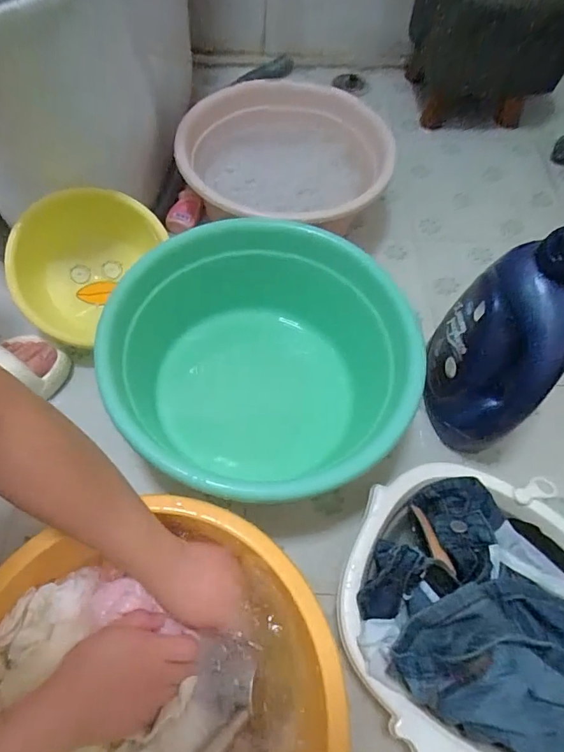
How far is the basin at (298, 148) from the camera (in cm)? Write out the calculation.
Edges: (174, 141), (395, 165)
Physical size: about 37.4 cm
Apparent size = sqrt((395 - 174)^2 + (165 - 141)^2) = 222 px
Focal length: about 440 px
Distance from the camera = focal length * physical size / apparent size = 440 * 37.4 / 222 = 74.1 cm
